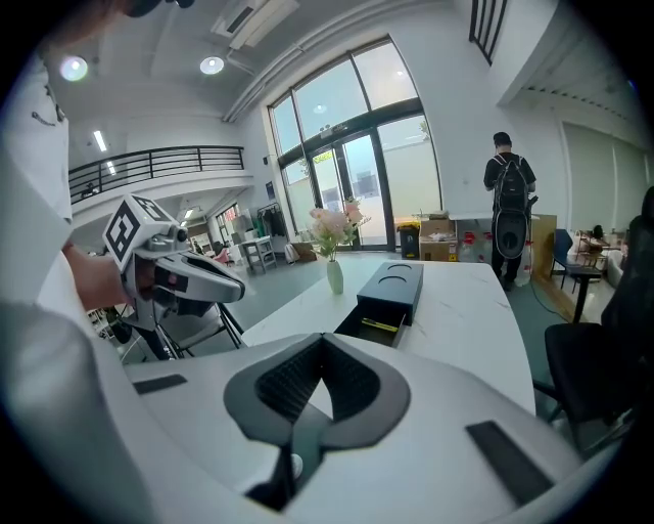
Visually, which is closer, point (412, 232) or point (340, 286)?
point (340, 286)

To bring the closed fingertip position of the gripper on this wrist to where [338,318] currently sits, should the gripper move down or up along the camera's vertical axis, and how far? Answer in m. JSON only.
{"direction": "down", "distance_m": 0.125}

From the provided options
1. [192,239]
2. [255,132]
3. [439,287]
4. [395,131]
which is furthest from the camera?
[192,239]

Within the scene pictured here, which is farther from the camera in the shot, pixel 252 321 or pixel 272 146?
pixel 272 146

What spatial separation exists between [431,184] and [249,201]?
187.79 inches

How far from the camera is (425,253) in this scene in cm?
179.6

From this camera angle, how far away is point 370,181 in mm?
2820

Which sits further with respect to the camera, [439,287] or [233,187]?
[233,187]

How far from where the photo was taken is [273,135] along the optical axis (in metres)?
3.50

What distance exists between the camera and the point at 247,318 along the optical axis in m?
1.82

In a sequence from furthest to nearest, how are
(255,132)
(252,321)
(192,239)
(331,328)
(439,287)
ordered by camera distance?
(192,239)
(255,132)
(252,321)
(439,287)
(331,328)

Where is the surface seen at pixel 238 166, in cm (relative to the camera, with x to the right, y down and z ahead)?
(-257.6, -276.8, 391.5)

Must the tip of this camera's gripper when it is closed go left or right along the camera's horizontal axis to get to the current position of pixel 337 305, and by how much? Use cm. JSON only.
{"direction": "right", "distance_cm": 5.2}

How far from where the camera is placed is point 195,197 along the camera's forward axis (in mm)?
3441

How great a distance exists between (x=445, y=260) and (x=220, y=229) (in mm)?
6406

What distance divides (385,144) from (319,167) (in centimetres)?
154.2

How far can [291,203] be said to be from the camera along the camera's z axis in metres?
4.05

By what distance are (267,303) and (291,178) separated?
10.589 feet

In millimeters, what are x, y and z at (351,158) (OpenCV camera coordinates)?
(551, -2061, 2842)

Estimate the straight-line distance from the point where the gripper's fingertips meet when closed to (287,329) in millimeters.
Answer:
376

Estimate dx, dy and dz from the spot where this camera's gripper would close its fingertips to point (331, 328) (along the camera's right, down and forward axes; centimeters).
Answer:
(2.7, 13.9, 29.8)

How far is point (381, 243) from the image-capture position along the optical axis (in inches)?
124.28

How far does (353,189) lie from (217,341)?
11.263ft

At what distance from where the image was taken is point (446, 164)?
1.81 meters

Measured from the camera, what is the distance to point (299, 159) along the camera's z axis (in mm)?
3418

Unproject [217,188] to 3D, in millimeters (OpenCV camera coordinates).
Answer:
(-2717, -1762, 3281)

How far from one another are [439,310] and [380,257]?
2649mm
